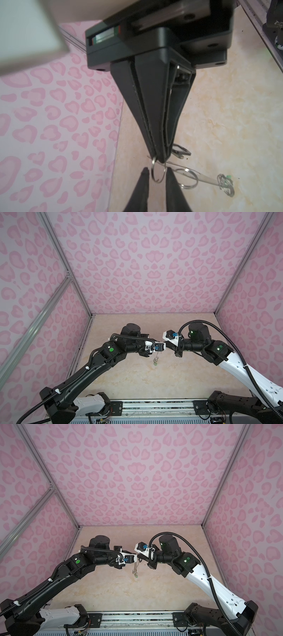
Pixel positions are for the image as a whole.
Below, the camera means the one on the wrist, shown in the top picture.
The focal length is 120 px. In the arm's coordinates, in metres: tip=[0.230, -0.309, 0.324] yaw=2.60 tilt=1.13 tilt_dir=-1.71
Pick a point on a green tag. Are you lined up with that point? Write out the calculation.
Green tag: pixel (228, 177)
Going straight down, the gripper lands at: (231, 176)
Offset right in the image ≈ -0.007 m
Offset up in the image ≈ -0.001 m
Image right, in the arm's axes = (cos(yaw), sin(yaw)) = (cos(2.60), sin(2.60)) = (-0.857, 0.516)
Image up, in the arm's axes = (-sin(yaw), cos(yaw)) = (-0.516, -0.857)
Move = offset right * image right + offset up * image up = -0.007 * (-0.857, 0.516) + (-0.001) * (-0.516, -0.857) = (0.007, -0.003) m
Goal = tip + move = (0.230, -0.309) + (0.007, -0.003) = (0.237, -0.312) m
Length of the move = sqrt(0.007^2 + (-0.003)^2) = 0.008 m
Lined up (within 0.02 m)? 0.008 < 0.02, so yes
